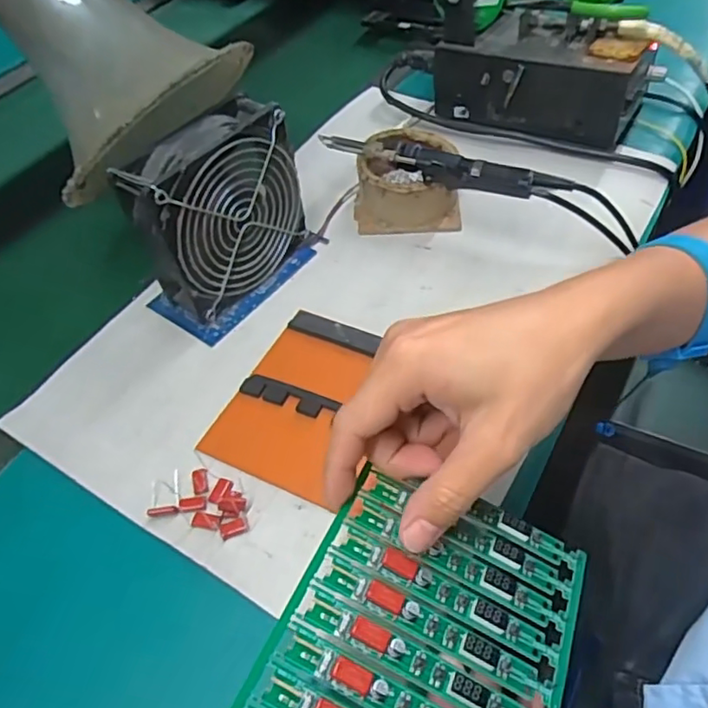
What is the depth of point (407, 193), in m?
0.478
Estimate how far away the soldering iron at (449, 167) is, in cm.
46.2
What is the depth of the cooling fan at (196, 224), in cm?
42.8
